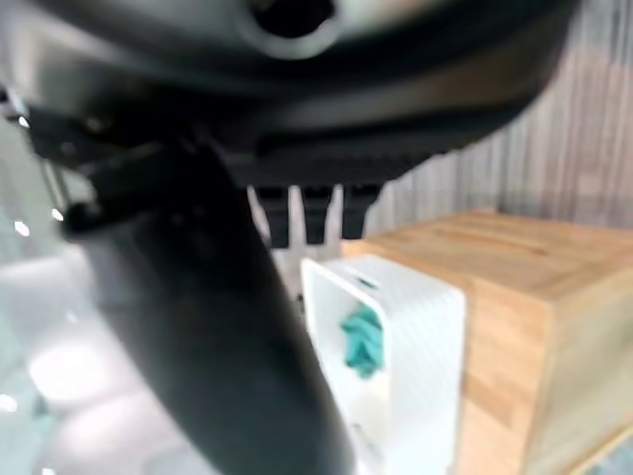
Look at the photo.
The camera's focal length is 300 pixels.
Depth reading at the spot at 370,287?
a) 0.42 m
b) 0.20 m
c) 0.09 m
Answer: a
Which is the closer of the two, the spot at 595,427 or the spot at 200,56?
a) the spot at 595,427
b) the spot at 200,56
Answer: b
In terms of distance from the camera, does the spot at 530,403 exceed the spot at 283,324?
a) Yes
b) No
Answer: a
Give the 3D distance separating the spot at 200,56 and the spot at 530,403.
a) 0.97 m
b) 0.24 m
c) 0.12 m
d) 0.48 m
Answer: d
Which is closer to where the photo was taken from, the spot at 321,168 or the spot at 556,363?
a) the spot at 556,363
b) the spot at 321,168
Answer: b
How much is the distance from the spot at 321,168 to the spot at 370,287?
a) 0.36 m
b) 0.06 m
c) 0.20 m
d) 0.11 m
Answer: a
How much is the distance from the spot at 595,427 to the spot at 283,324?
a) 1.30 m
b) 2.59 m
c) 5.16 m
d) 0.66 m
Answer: d
